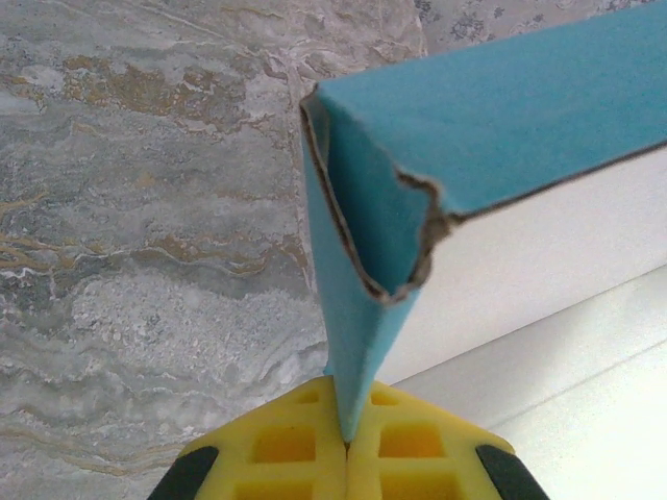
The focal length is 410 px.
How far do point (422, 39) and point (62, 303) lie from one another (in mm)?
536

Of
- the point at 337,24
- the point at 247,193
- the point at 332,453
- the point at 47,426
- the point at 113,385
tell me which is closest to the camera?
the point at 332,453

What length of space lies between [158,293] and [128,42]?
0.147 metres

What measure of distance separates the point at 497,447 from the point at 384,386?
28 mm

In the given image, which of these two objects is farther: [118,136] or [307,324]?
[307,324]

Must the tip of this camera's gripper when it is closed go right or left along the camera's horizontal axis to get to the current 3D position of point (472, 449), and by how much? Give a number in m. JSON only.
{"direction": "right", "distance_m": 0.019}

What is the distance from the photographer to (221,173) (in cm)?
27.4

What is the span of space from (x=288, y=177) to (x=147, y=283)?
13.9 cm

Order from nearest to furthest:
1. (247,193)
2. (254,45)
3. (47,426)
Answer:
(47,426)
(247,193)
(254,45)

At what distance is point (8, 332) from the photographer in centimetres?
17.7

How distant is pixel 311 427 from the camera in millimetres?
70

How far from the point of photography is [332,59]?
0.387m

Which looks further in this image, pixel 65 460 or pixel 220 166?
pixel 220 166

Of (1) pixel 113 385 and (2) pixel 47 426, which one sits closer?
(2) pixel 47 426

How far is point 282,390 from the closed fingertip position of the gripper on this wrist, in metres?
0.212

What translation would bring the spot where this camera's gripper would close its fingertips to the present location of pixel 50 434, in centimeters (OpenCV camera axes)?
(-13.2, 4.9, 9.1)

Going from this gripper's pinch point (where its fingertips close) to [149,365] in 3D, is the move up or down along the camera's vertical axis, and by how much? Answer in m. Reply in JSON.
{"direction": "down", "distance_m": 0.027}

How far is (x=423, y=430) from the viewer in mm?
69

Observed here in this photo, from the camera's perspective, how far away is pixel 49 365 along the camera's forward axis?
0.613 feet

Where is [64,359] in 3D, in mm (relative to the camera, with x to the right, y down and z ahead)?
(-130, 52, 191)

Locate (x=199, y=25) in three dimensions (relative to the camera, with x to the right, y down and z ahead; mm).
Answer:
(-94, -153, 275)

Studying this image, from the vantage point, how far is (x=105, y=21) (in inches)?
8.91

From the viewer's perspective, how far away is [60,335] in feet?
0.629

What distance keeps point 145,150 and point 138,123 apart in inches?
0.62

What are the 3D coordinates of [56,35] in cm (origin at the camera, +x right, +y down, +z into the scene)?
(-14.4, -10.9, 20.6)

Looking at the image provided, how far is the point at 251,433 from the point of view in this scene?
68 mm

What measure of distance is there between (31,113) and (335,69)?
0.264 m
